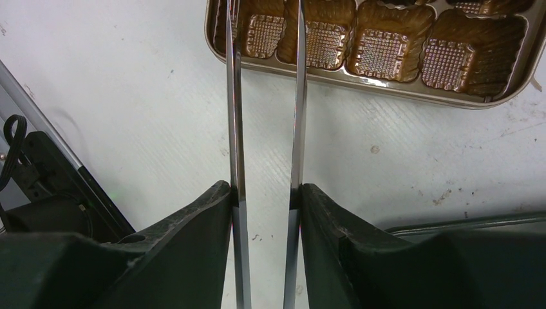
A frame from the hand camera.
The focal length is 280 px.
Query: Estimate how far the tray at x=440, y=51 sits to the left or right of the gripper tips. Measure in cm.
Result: Probably 11.8 cm to the right.
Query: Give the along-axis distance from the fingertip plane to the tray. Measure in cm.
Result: About 9.0 cm.
